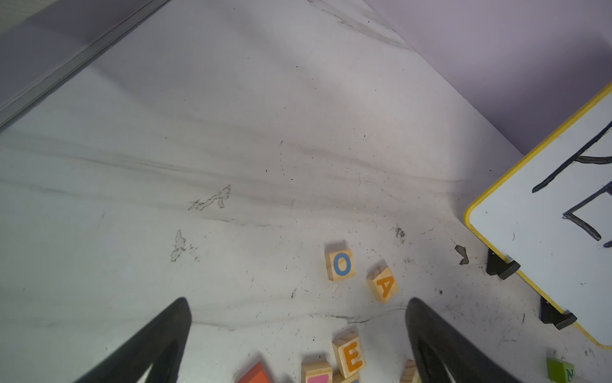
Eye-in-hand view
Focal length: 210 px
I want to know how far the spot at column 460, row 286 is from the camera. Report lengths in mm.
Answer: Approximately 323 mm
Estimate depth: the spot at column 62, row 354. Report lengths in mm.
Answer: Approximately 174 mm
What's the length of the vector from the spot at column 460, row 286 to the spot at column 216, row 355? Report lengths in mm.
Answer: Approximately 342 mm
